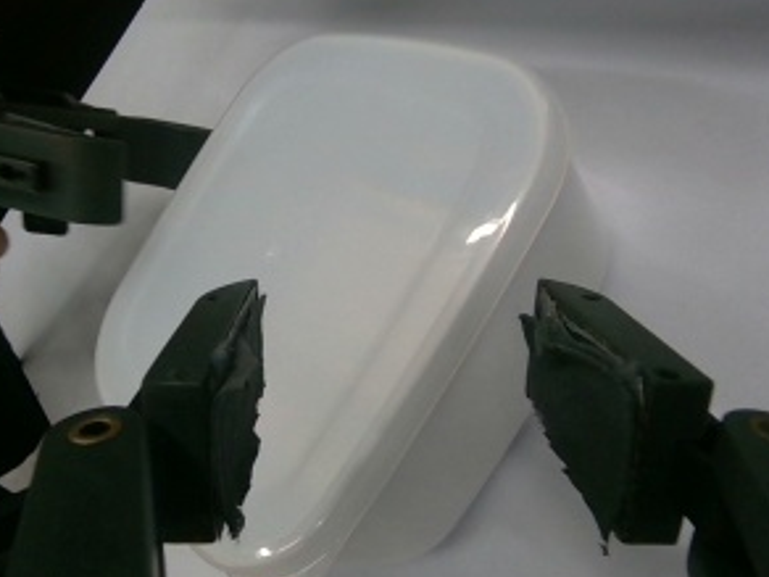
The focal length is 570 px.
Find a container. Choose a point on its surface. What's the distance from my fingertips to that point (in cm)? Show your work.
Where the fingertips would meet: pixel (394, 325), depth ≈ 11.2 cm
Container: pixel (346, 293), depth ≈ 12.3 cm
Forward = object depth - fingertip depth = 12.3 - 11.2 = 1.1 cm
Right of the fingertips ≈ -0.9 cm
Down from the fingertips ≈ -0.6 cm
Straight-line distance = sqrt(forward^2 + right^2 + down^2) = sqrt(1.1^2 + (-0.9)^2 + (-0.6)^2) = 1.5 cm
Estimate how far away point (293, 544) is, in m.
0.108
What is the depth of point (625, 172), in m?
0.164
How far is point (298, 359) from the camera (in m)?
0.125
